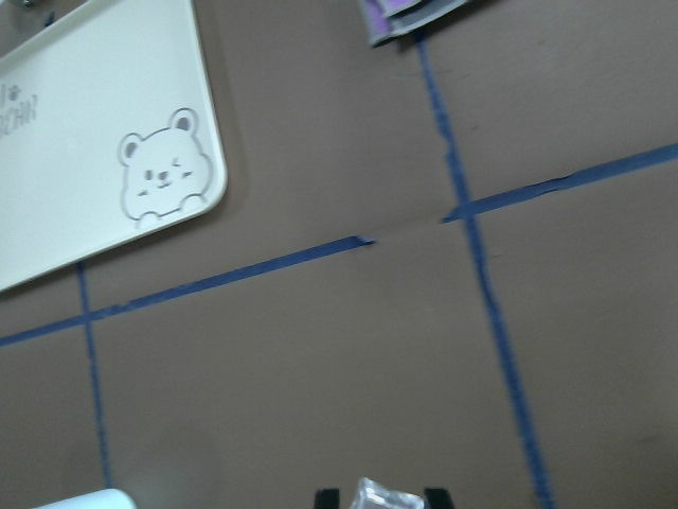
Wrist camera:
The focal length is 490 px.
The surface at (64, 340) appears at a camera distance of 51.3 centimeters.
Measured in 3D, the distance from the surface at (123, 300) to the surface at (461, 337) is 32.9 centimeters.
From the lens, the surface at (123, 300) is about 48.4 centimeters away.
Straight-line distance, the surface at (385, 81) to the surface at (143, 265): 28.5 centimeters.
Measured from the camera, the surface at (385, 81) is 39.0 centimeters away.
The surface at (143, 265) lies at roughly 47.6 centimeters from the camera.
Between the surface at (91, 305) and the surface at (461, 337), the more distant from the lens is the surface at (91, 305).
